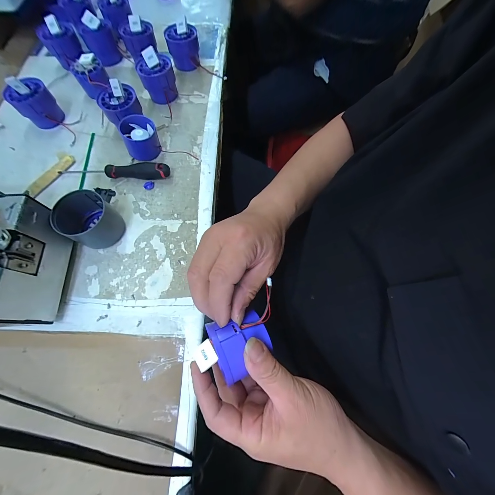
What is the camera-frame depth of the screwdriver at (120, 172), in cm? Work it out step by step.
Edge pixels: (83, 171), (170, 170)
Actual span parallel to the image plane ≈ 12.8 cm
Apparent span = √((170 − 83)² + (171 − 170)²) = 87 px
Focal length ≈ 220 px
Distance from the camera = focal length × actual span / apparent span = 220 × 12.8 / 87 = 32.4 cm
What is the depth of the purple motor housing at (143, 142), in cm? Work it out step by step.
Edge pixels: (130, 115), (151, 160)
Actual span parallel to the image plane ≈ 7.5 cm
Apparent span = √((151 − 130)² + (160 − 115)²) = 50 px
Distance from the camera = focal length × actual span / apparent span = 220 × 7.5 / 50 = 33.0 cm
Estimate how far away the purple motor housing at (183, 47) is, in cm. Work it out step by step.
Edge pixels: (174, 23), (185, 71)
Actual span parallel to the image plane ≈ 8.7 cm
Apparent span = √((185 − 174)² + (71 − 23)²) = 49 px
Distance from the camera = focal length × actual span / apparent span = 220 × 8.7 / 49 = 39.1 cm
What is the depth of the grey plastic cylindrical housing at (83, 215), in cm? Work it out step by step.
Edge pixels: (49, 221), (124, 221)
Actual span parallel to the image plane ≈ 9.5 cm
Apparent span = 124 − 49 = 75 px
Distance from the camera = focal length × actual span / apparent span = 220 × 9.5 / 75 = 27.9 cm
